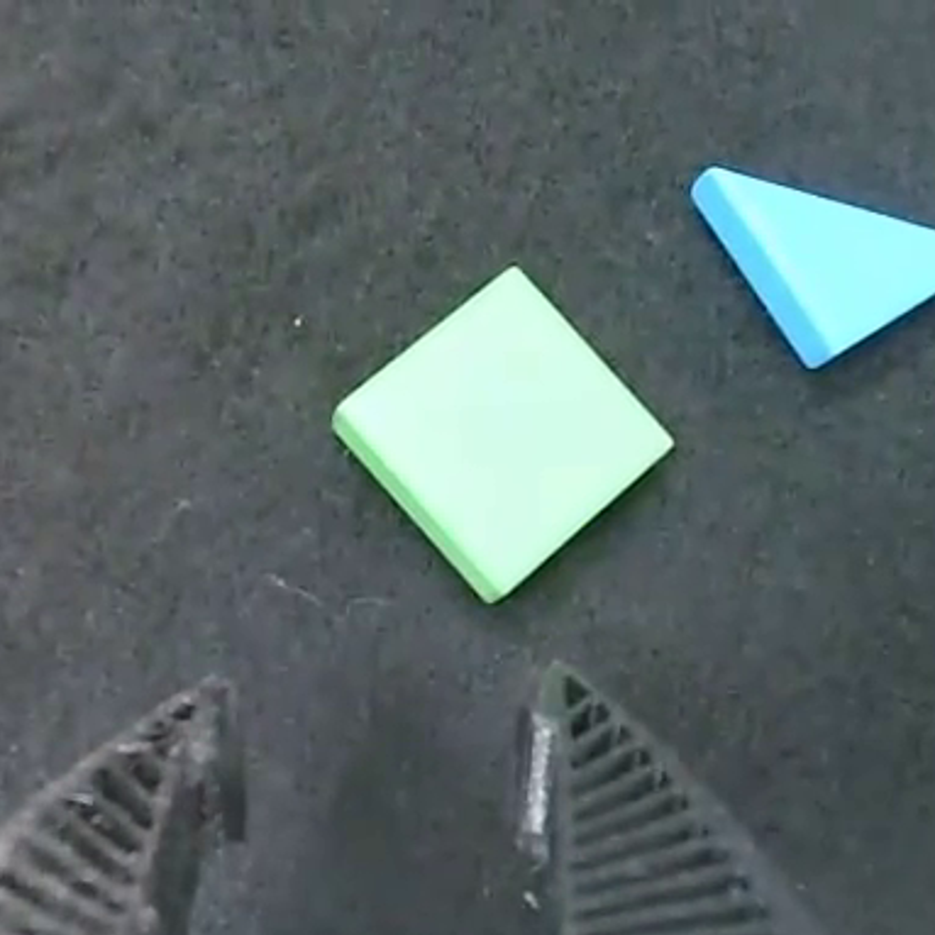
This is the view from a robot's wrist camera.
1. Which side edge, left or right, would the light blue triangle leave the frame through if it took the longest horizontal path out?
Left.
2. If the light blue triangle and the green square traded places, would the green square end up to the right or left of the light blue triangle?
Right.
